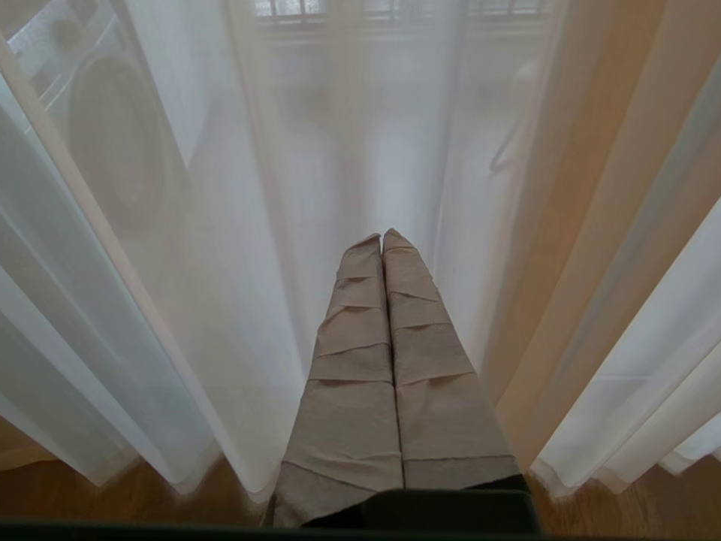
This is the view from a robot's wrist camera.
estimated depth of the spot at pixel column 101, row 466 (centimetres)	110.7
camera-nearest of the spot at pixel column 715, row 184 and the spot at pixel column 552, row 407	spot at pixel column 715, row 184
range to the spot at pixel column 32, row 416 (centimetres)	92.9
